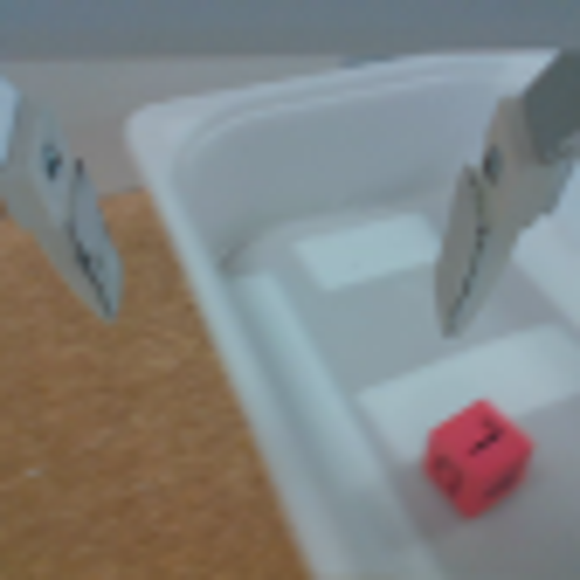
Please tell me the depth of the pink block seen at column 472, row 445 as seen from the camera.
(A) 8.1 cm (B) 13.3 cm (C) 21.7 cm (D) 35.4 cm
D
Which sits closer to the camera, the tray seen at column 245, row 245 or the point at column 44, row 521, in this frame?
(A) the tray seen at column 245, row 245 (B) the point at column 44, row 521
B
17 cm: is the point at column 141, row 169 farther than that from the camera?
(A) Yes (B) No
A
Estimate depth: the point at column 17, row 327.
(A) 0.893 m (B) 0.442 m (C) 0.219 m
B
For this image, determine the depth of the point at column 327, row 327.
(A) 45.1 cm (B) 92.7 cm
A
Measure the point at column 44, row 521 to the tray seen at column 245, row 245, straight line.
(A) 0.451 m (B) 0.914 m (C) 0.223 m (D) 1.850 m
C
